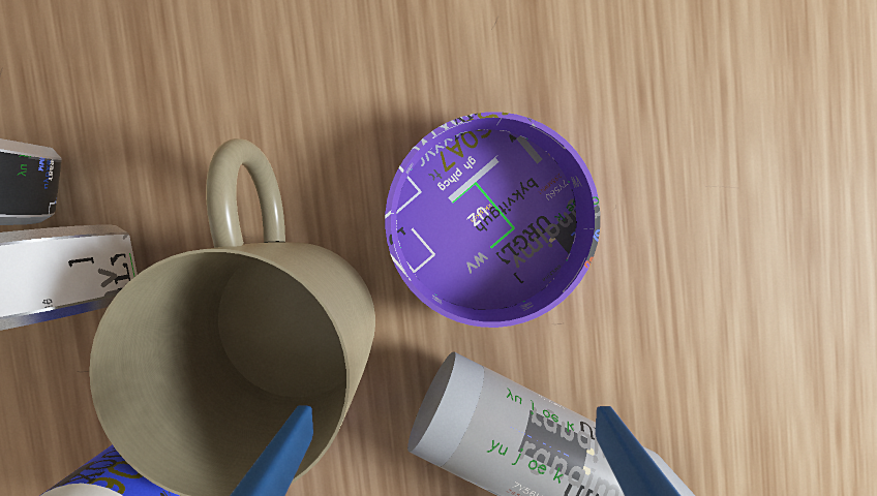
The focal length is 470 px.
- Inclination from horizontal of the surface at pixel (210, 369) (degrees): 87
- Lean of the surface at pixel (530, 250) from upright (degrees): 90
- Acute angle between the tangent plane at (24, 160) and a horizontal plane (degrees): 83
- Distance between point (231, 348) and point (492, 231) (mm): 148
